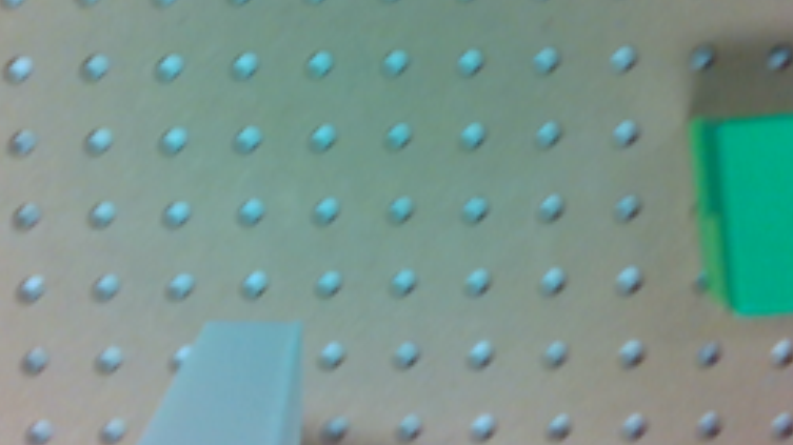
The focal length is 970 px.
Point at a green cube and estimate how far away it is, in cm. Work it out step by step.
Pixel: (775, 175)
Endpoints: (770, 118), (779, 313)
Span in pixels = sqrt((779 - 770)^2 + (313 - 118)^2) = 195 px
Actual span ≈ 5.8 cm
Depth = focal length * actual span / span in pixels = 970 * 5.8 / 195 = 28.9 cm
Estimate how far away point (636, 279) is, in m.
0.316
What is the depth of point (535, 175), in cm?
31.5
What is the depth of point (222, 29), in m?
0.314
